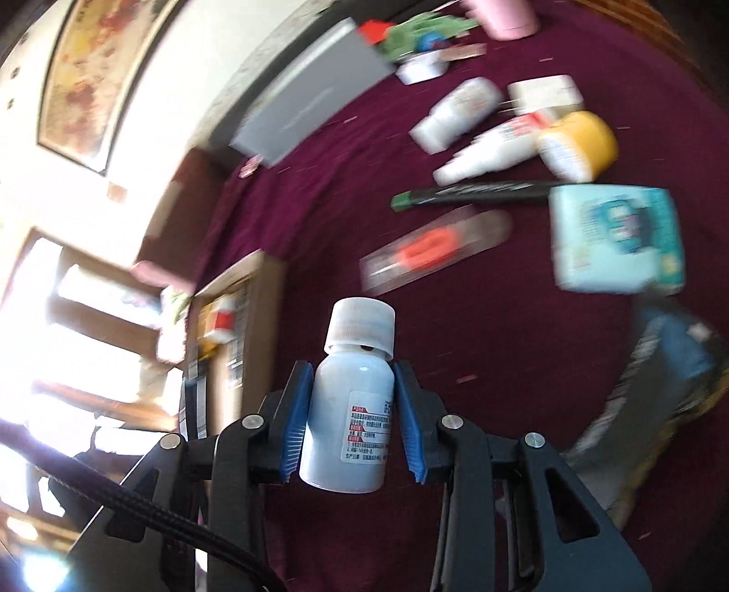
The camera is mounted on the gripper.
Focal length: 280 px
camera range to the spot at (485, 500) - 4.6 cm.
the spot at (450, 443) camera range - 7.0 cm.
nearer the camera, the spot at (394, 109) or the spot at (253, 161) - The spot at (394, 109).
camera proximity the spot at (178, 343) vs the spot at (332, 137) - The spot at (332, 137).
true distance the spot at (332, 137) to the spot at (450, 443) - 39.1 cm.
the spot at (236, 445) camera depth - 6.5 cm.
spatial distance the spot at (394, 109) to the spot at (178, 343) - 238.5 cm.
